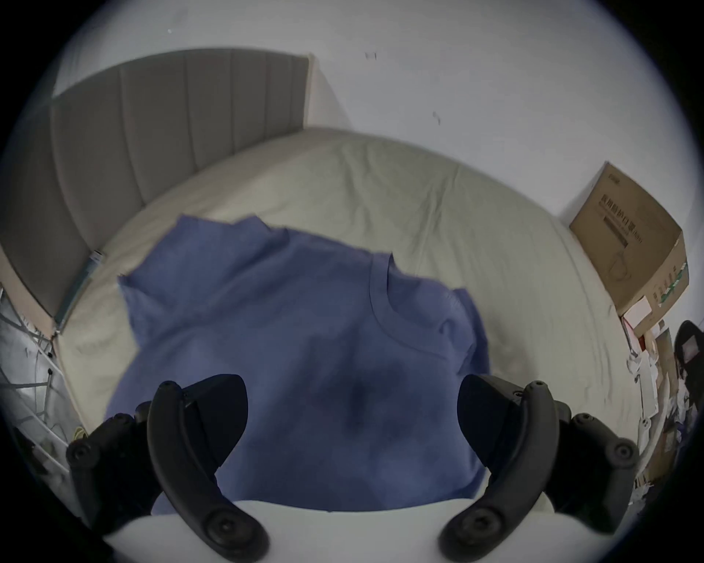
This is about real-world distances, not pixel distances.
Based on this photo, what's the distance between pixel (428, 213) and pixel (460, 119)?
Roughly 70.2cm
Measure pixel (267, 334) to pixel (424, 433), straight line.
Roughly 15.7cm
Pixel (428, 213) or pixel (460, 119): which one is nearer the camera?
Pixel (428, 213)
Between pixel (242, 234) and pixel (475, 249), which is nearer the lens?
Pixel (242, 234)
